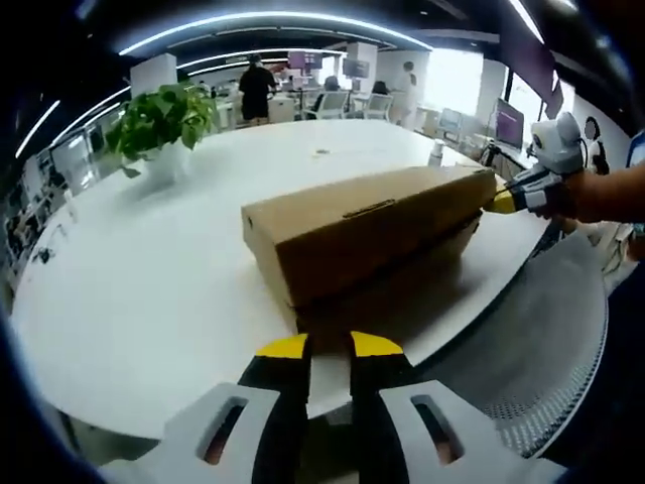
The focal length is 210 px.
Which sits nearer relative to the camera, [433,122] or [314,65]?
[314,65]

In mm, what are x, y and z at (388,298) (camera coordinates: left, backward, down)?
(-73, -253, 73)

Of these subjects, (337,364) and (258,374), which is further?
(337,364)

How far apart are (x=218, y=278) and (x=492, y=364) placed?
0.38m

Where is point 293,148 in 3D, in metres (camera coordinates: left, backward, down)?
(0.123, -0.659, -0.306)

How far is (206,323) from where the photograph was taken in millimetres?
210

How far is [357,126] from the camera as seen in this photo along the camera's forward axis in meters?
1.00

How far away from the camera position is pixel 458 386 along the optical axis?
0.16m

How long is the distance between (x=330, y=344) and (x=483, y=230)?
393 millimetres

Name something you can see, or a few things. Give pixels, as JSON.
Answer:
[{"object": "white table", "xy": [131, 272]}]

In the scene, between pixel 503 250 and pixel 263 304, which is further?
pixel 503 250

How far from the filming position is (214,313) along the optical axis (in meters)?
0.22

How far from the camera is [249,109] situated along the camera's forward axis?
2.28 meters

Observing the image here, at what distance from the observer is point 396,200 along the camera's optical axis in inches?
5.89

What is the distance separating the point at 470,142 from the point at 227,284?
2.90 meters

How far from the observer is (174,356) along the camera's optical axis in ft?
0.56

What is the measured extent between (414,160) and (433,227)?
56.1 cm

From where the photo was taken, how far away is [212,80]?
13.011ft
